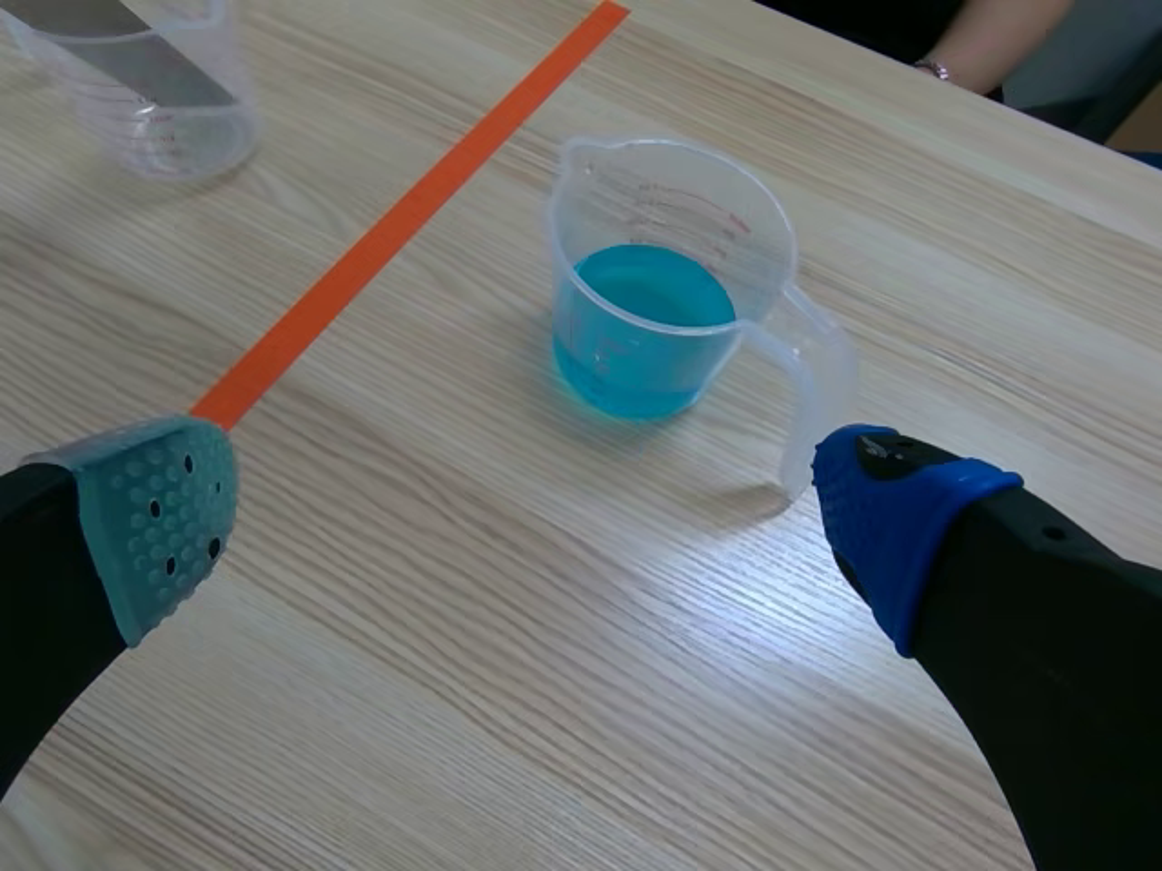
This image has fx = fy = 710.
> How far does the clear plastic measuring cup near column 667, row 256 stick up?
8.5 cm
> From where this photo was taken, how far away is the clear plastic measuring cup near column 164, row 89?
30.7 cm
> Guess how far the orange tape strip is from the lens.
31.3 cm
